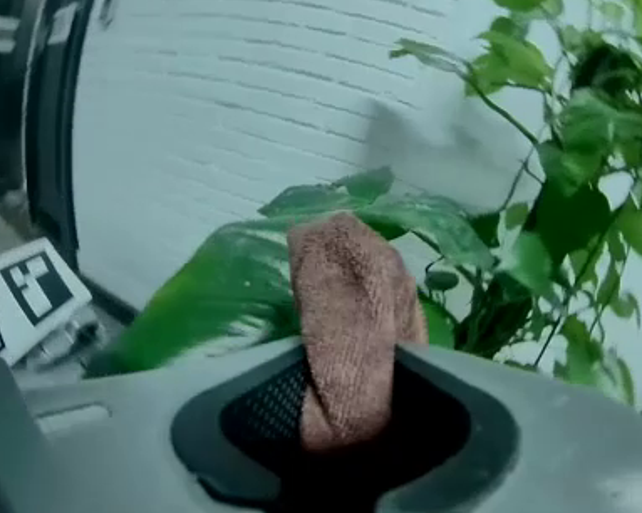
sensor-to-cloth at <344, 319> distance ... 0.090 m
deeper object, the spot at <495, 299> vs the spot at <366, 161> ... the spot at <366, 161>
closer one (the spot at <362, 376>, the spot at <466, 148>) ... the spot at <362, 376>
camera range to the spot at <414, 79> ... 0.496 m
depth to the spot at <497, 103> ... 0.464 m
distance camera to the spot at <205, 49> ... 0.560 m
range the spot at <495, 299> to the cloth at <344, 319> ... 0.349 m
